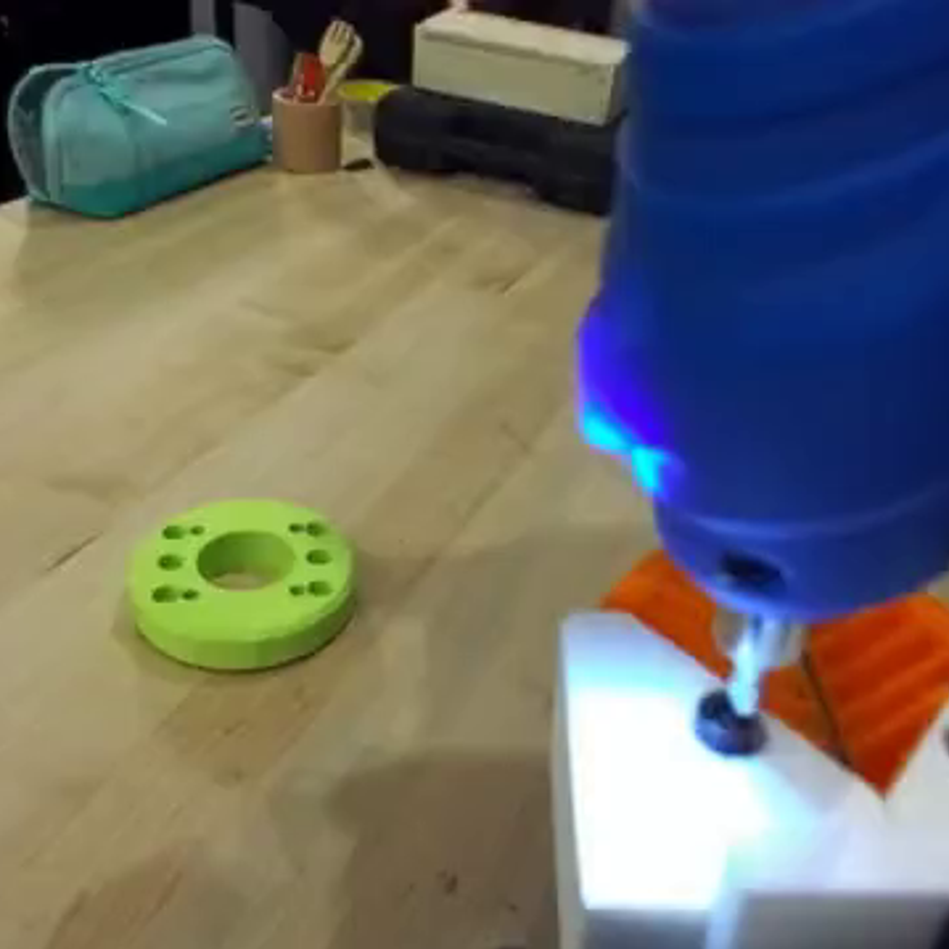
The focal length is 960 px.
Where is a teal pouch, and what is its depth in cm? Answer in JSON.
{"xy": [136, 122], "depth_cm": 72.0}
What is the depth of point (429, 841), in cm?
31.8
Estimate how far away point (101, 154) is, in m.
0.701
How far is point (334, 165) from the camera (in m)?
0.859
